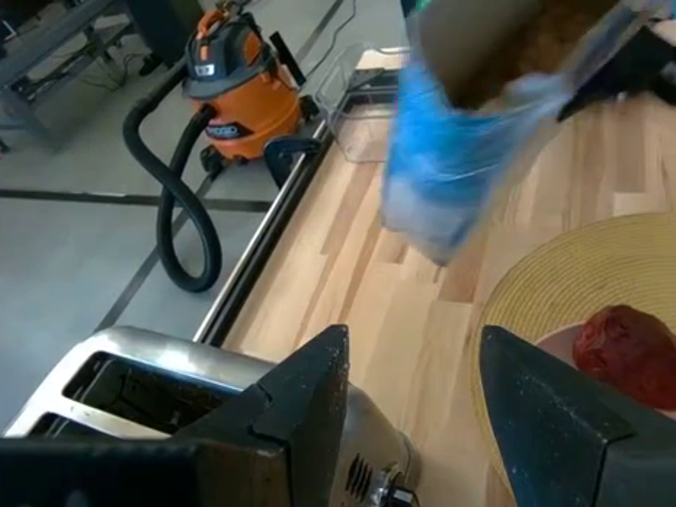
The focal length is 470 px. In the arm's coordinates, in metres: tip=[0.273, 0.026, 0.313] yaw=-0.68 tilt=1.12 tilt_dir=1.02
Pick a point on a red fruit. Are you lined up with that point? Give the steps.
Red fruit: at (628, 353)
Spot straight below the gripper: below the picture
Offset right in the picture ≈ 0.117 m
Offset up in the picture ≈ 0.132 m
Picture right, in the arm's axes = (cos(yaw), sin(yaw)) = (cos(-0.68), sin(-0.68)) = (0.778, -0.629)
Picture up, in the arm's axes = (-sin(yaw), cos(yaw)) = (0.629, 0.778)
Move = offset right * picture right + offset up * picture up = 0.117 * (0.778, -0.629) + 0.132 * (0.629, 0.778) = (0.174, 0.029) m
Target = tip + move = (0.273, 0.026) + (0.174, 0.029) = (0.447, 0.055) m
Length of the move = sqrt(0.174^2 + 0.029^2) = 0.176 m
Lined up (within 0.02 m)? 0.176 >= 0.02, so no
